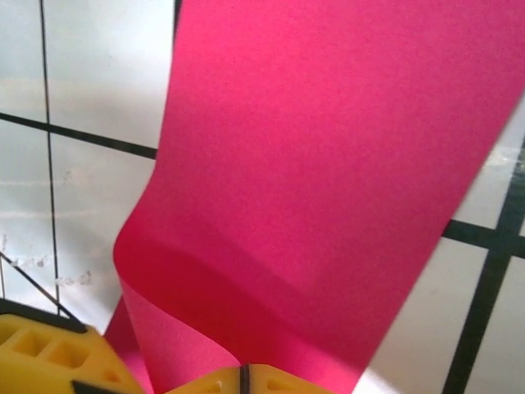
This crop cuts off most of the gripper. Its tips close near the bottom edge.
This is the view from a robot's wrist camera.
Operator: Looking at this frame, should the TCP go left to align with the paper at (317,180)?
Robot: No
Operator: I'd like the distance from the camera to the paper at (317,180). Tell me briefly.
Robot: I'd estimate 0.098 m.
